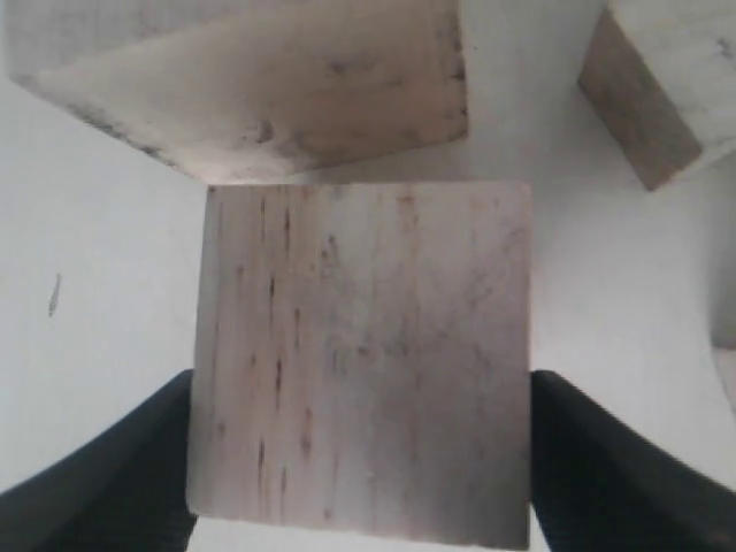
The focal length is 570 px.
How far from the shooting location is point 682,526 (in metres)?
0.066

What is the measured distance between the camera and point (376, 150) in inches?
6.19

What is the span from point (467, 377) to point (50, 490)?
0.198 feet

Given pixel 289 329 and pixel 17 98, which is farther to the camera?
pixel 17 98

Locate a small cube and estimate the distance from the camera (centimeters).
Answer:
(667, 82), 11.1 centimeters

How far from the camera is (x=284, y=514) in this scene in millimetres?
92

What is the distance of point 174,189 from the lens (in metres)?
0.177

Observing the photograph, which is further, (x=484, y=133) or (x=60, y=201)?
(x=60, y=201)

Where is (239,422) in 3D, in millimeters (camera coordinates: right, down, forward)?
(-21, 29, 96)

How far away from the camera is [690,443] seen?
0.137 metres

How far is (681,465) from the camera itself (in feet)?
0.270

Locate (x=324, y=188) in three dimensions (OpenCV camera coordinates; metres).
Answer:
(-0.007, -0.011, 0.099)

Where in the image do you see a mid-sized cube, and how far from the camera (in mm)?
(362,357), 94 mm

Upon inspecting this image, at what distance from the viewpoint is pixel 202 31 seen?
92 mm

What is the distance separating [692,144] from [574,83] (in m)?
0.048

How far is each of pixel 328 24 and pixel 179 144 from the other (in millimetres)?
56

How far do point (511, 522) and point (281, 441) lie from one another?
0.038 metres

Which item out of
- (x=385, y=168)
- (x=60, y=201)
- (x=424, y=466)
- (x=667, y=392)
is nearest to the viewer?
(x=424, y=466)

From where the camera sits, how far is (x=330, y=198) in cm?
9.9
